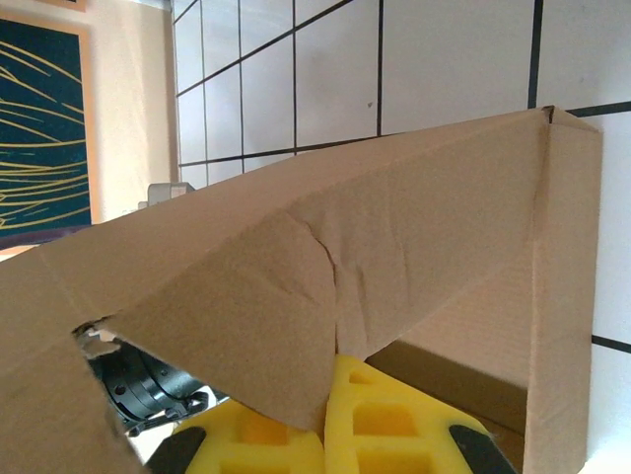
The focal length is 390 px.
| point 71,221 observed depth (mm) | 594 |
| farther target (point 163,107, point 511,253) | point 163,107 |
| larger camera distance point 615,34 or point 433,214 | point 615,34 |
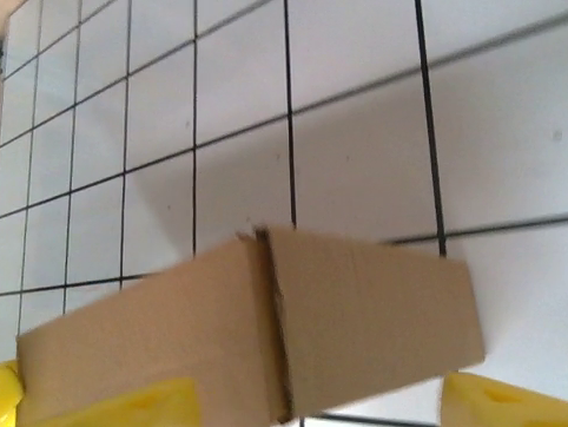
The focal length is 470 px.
| point 41,409 observed depth (mm) | 183 |
| farther target (point 222,264, point 252,20) | point 252,20 |
| larger camera distance point 170,60 or point 376,230 | point 170,60 |
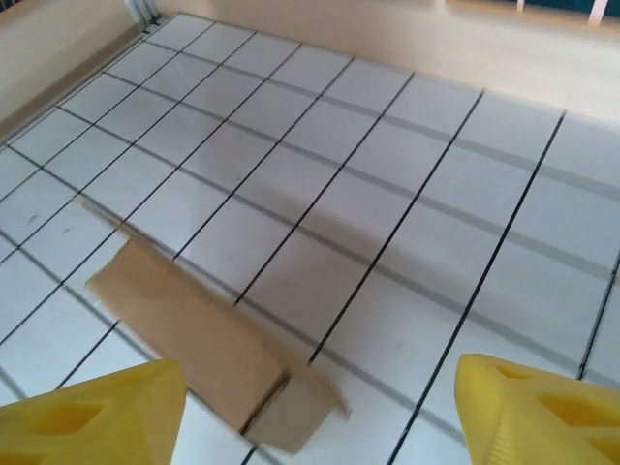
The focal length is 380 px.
| point 203,129 observed depth (mm) | 552 |
| farther target (point 162,61, point 223,191) | point 162,61 |
| larger camera distance point 481,136 or point 312,21 | point 312,21 |
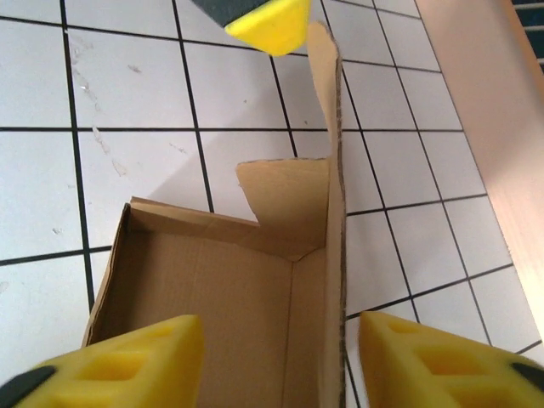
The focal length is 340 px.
| point 439,226 observed depth (mm) | 413 |
| farther target (point 493,235, point 248,348) | point 493,235 |
| larger camera distance point 110,298 or point 376,196 | point 376,196 |
